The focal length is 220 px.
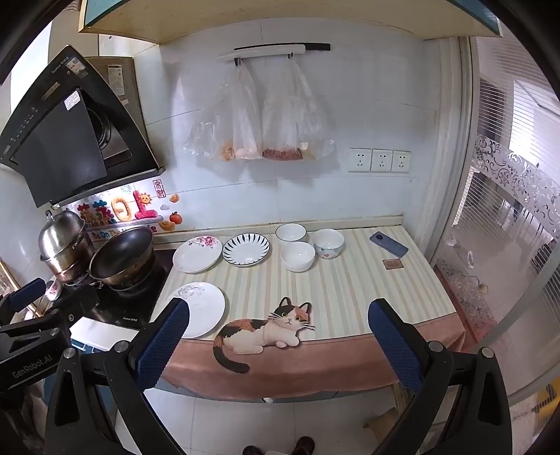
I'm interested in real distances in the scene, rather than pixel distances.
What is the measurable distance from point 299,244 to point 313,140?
1.164ft

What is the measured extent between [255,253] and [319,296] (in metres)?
0.301

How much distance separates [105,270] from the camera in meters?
0.640

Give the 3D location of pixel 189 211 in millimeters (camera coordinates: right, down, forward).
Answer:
(-370, -106, 846)

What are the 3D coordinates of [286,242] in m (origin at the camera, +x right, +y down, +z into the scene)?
(0.030, 0.020, 0.760)

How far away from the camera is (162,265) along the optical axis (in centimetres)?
79.6

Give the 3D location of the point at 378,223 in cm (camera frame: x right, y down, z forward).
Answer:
(44.1, -6.0, 88.0)

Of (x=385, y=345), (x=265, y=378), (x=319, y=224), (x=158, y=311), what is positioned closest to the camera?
(x=385, y=345)

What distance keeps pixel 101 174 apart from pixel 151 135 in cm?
25.0

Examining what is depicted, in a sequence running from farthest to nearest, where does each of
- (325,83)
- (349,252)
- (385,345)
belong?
(349,252) → (325,83) → (385,345)

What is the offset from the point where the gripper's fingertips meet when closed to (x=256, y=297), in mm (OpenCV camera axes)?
(-69, 151, 525)

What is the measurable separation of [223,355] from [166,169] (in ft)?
2.220

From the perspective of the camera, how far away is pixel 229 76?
50.5cm

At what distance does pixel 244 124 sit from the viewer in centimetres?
56.2

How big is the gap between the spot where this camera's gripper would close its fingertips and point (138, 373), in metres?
0.092

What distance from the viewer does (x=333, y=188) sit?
79.3 centimetres

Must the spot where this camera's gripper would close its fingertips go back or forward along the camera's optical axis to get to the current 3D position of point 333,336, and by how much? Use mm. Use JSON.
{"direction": "forward", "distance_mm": 395}

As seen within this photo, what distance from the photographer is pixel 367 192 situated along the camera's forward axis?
0.803 metres

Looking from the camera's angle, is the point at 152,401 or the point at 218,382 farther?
the point at 152,401

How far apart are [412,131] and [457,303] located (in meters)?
0.675

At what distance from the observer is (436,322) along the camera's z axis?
0.488 meters

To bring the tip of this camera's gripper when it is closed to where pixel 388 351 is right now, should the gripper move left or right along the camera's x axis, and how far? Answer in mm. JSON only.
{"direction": "right", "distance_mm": 51}

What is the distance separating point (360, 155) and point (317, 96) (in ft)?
0.860

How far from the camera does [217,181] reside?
771mm

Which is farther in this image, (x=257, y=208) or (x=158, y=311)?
(x=257, y=208)

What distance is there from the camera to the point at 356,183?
0.778 metres

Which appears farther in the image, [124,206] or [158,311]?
[124,206]
